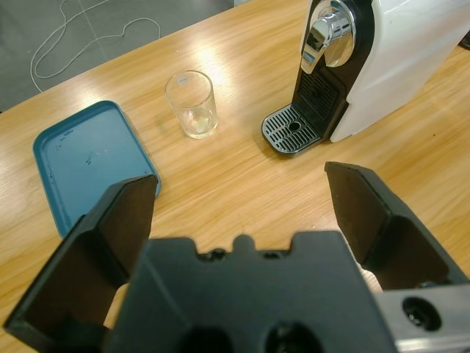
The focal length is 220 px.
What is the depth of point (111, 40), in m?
1.590
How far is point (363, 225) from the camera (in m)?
0.088
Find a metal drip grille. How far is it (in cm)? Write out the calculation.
Pixel: (286, 130)
Endpoints: (272, 113), (302, 149)
Span in the image = √((302 - 272)² + (149 - 113)²) = 47 px
Real span ≈ 8.1 cm
Distance from the camera = focal length · real span / span in the image = 220 · 8.1 / 47 = 37.9 cm
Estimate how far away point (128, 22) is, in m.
1.663
